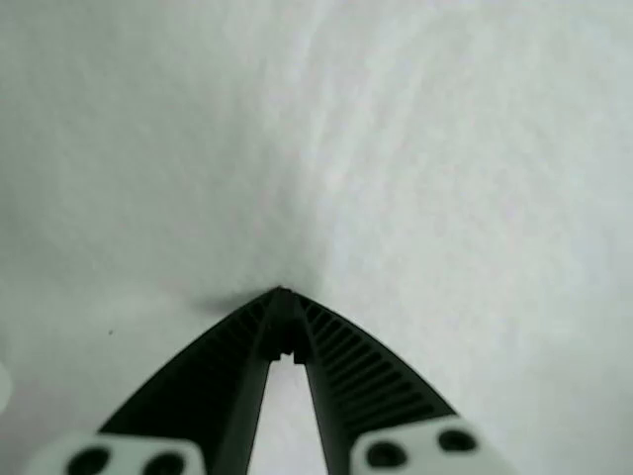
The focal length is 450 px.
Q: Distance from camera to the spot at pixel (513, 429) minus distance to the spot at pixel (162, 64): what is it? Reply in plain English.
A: The spot at pixel (513, 429) sits 2.9 centimetres further back.
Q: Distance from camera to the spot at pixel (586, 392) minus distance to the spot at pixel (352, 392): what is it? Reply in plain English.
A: The spot at pixel (586, 392) sits 4.1 centimetres further back.
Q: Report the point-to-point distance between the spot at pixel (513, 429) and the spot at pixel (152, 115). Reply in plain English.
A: Approximately 13.2 centimetres.
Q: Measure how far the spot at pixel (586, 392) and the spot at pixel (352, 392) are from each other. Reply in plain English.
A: Approximately 8.3 centimetres.
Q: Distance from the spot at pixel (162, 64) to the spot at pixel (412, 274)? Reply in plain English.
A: My estimate is 8.0 centimetres.
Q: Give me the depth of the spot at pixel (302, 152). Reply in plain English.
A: The spot at pixel (302, 152) sits about 10.9 centimetres away.
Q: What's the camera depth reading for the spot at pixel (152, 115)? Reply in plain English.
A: Roughly 10.7 centimetres from the viewpoint.
